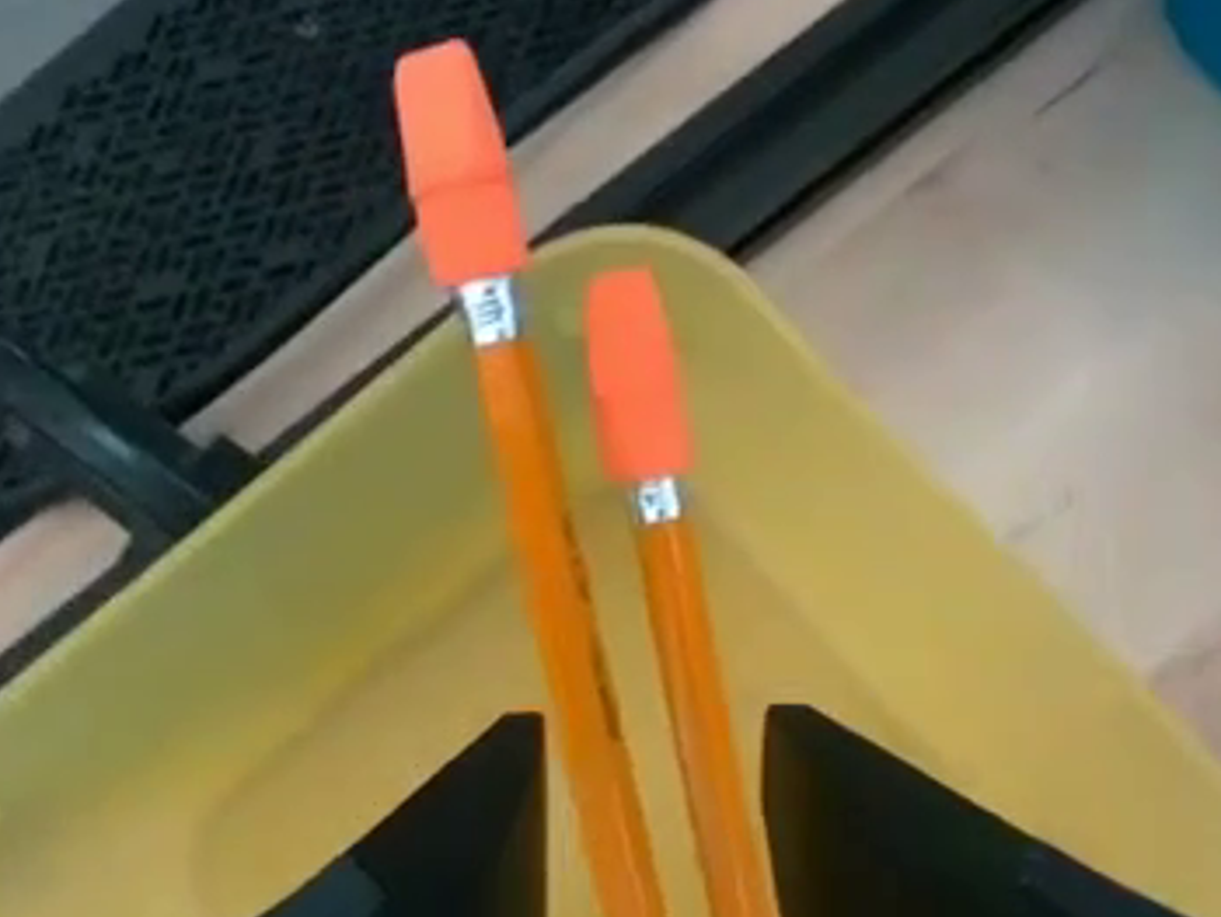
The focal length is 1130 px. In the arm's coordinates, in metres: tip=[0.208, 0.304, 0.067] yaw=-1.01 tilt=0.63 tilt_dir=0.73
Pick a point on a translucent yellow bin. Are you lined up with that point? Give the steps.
Translucent yellow bin: pixel (249, 706)
Going straight down, the gripper lands at: (665, 802)
Gap right in the image: about -0.062 m
Gap up in the image: about 0.014 m
Image right, in the arm's axes = (cos(yaw), sin(yaw)) = (cos(-1.01), sin(-1.01)) = (0.532, -0.847)
Image up, in the arm's axes = (-sin(yaw), cos(yaw)) = (0.847, 0.532)
Move = gap right * image right + gap up * image up = -0.062 * (0.532, -0.847) + 0.014 * (0.847, 0.532) = (-0.021, 0.060) m
New position = tip + move = (0.208, 0.304) + (-0.021, 0.060) = (0.187, 0.364) m
Length of the move = sqrt((-0.021)^2 + 0.060^2) = 0.064 m
Lined up (within 0.02 m)? 0.064 >= 0.02, so no
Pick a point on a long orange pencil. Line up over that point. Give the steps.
Long orange pencil: pixel (451, 134)
Going straight down, the gripper lands at: (665, 802)
Gap right in the image: about -0.017 m
Gap up in the image: about 0.061 m
Image right, in the arm's axes = (cos(yaw), sin(yaw)) = (cos(-1.01), sin(-1.01)) = (0.532, -0.847)
Image up, in the arm's axes = (-sin(yaw), cos(yaw)) = (0.847, 0.532)
Move = gap right * image right + gap up * image up = -0.017 * (0.532, -0.847) + 0.061 * (0.847, 0.532) = (0.043, 0.047) m
New position = tip + move = (0.208, 0.304) + (0.043, 0.047) = (0.251, 0.351) m
Length of the move = sqrt(0.043^2 + 0.047^2) = 0.064 m
Lined up before moving (within 0.02 m)? 0.064 >= 0.02, so no
